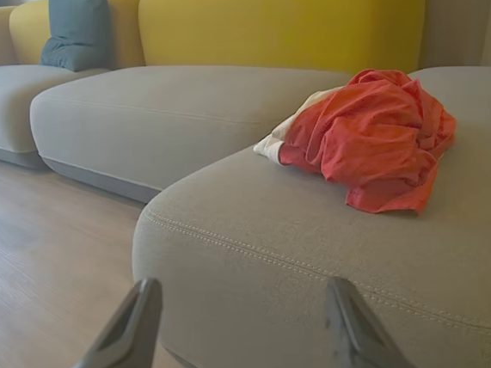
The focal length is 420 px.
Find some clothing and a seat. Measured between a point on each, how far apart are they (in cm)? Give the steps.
Clothing: at (373, 138), depth ≈ 44.8 cm
Seat: at (395, 236), depth ≈ 42.3 cm
Gap across the image ≈ 10.6 cm
Depth gap = 44.8 − 42.3 = 2.5 cm
Straight-line distance = √(gap across the image² + depth gap²) = √(10.6² + 2.5²) = 10.9 cm
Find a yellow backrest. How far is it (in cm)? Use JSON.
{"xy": [275, 7], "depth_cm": 130.1}
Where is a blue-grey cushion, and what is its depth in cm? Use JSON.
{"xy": [76, 26], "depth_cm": 171.6}
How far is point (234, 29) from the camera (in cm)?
142.5
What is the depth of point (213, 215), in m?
0.528
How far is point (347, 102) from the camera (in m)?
0.483
